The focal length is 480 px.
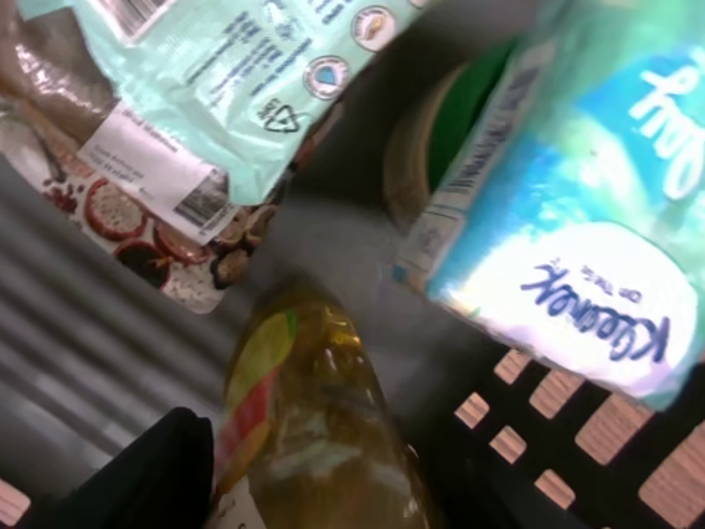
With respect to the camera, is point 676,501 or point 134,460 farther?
point 676,501

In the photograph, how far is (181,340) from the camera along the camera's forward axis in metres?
0.186

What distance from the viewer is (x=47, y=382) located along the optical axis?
0.591 feet

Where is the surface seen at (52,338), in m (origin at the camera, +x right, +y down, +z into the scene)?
(-0.119, 0.029, 0.178)

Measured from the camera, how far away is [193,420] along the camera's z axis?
0.091m

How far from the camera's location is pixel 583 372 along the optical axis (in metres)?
0.087

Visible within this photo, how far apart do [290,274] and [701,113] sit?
13.8cm

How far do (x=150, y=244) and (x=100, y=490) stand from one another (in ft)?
0.370

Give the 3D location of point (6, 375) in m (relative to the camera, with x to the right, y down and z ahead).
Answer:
(-0.137, 0.044, 0.177)

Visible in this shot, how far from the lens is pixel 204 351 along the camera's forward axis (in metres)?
0.188

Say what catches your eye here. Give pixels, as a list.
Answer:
- bottle (310, 397)

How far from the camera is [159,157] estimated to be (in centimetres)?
13.6

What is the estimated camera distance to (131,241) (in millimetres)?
156

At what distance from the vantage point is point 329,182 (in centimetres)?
18.5

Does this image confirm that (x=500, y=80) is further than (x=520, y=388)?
No

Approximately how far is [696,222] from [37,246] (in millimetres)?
198

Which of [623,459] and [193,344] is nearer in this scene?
[623,459]

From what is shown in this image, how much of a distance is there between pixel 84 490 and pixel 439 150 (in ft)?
0.328
